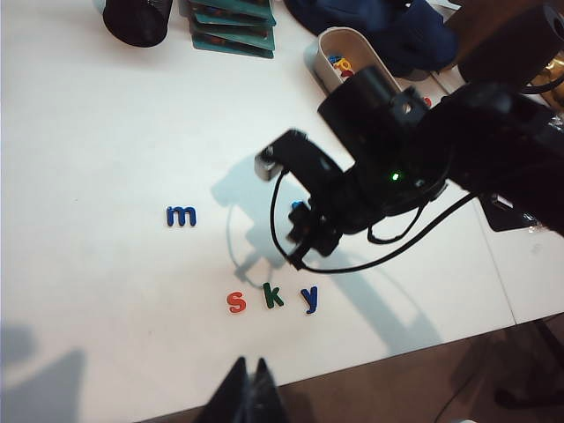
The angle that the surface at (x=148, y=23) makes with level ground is 59°.
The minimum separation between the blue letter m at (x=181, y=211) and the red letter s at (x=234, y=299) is 94 mm.
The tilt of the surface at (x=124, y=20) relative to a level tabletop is 60°.
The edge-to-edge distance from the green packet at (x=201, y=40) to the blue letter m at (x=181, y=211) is 257 mm.
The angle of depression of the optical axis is 58°.
